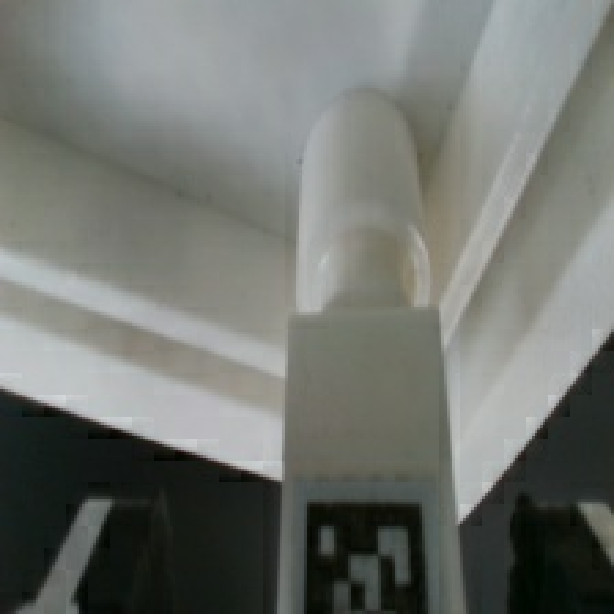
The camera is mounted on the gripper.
How far does the camera sit from the spot at pixel (571, 428) in centimetres? Just the number. -> 18.0
Estimate depth: the white ridges at (138, 234). Report lengths in centimetres. Just the number. -> 12.0
how much deeper in the frame is the spot at pixel (541, 379) than the spot at pixel (437, 382)
Report lengths in centimetres. Just the number. -> 4.3
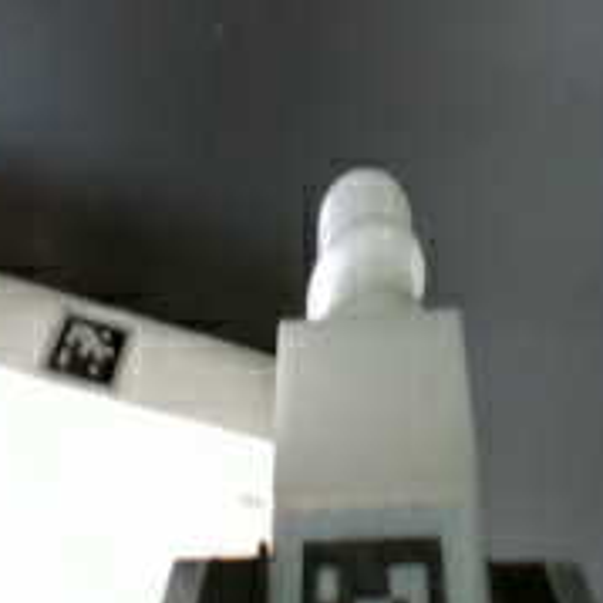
How far does the camera sit from the spot at pixel (459, 304) in centimetres? Just the number. -> 19.7
Estimate depth: the spot at pixel (25, 149). Report lengths in centimetres. Just the number. -> 18.0
